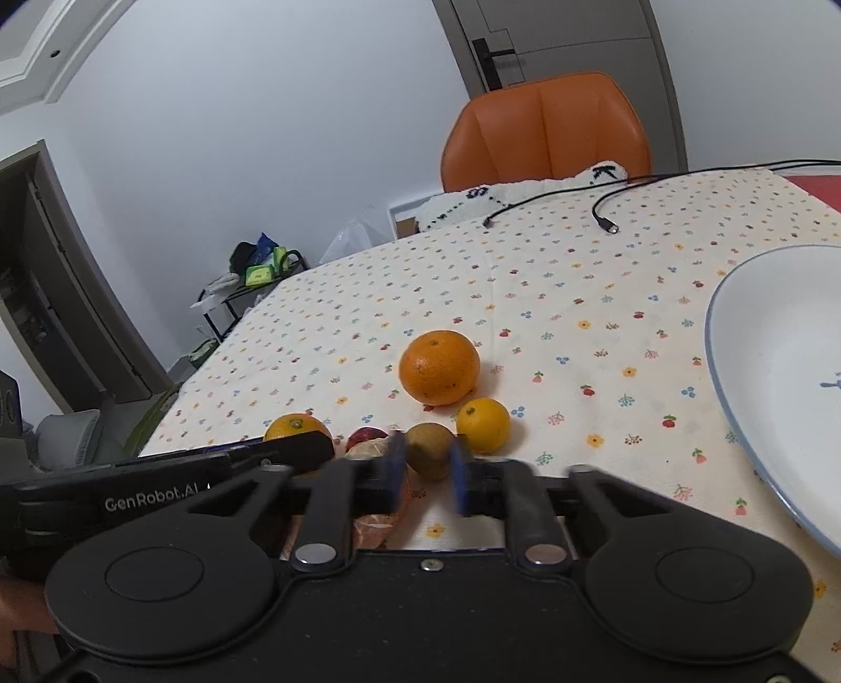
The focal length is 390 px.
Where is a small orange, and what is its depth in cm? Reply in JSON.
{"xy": [483, 421], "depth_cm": 17.3}
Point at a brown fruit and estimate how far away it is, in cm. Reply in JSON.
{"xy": [427, 440], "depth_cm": 15.4}
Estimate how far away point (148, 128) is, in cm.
149.1
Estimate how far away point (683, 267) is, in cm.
24.2
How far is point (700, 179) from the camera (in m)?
0.366
